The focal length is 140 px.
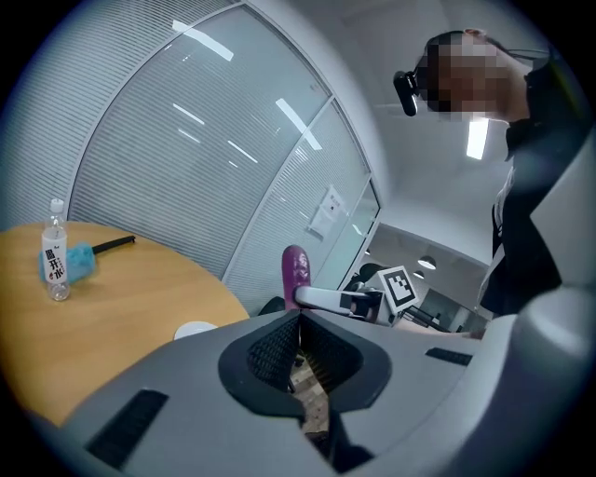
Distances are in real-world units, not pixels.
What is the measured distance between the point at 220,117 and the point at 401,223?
9.160 ft

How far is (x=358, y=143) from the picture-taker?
1361 mm

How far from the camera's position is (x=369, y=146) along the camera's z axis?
1.503 m

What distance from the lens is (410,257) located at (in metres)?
3.873

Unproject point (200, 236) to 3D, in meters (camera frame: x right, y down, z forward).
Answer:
(-0.602, -0.012, 0.764)

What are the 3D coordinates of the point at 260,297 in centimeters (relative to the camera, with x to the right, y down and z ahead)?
(-36.4, 56.9, 125.5)

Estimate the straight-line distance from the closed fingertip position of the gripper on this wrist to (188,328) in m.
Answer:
0.430

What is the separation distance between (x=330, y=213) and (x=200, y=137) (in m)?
1.272

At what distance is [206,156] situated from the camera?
0.633 meters

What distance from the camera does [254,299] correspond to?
122.2 cm

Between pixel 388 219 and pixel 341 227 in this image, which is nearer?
pixel 341 227

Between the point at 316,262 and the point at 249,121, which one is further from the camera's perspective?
the point at 316,262

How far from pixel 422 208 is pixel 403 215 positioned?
15.02 inches

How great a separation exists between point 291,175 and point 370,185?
144.4 centimetres

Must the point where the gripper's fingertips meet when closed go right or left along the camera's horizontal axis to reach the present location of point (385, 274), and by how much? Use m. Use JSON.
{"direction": "right", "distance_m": 0.123}

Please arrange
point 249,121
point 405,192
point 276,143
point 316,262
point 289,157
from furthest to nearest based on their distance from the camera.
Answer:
1. point 405,192
2. point 316,262
3. point 289,157
4. point 276,143
5. point 249,121

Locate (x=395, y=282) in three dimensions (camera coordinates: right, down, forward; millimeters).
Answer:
(147, 68, 185)

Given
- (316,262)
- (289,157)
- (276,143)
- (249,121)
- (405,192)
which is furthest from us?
(405,192)

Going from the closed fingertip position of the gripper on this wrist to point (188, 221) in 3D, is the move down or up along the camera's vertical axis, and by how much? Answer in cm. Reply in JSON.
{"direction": "up", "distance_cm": 15.1}

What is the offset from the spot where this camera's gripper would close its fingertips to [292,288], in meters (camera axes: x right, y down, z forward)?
(-0.016, 0.019, 0.086)

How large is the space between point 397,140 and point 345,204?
1.546 metres

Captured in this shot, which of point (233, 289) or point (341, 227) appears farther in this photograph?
point (341, 227)

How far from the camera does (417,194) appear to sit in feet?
6.977

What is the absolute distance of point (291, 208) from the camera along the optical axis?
1127 mm

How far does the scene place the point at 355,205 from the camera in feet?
5.740

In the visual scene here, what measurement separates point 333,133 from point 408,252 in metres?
4.429

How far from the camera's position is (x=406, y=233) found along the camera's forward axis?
82.58 inches
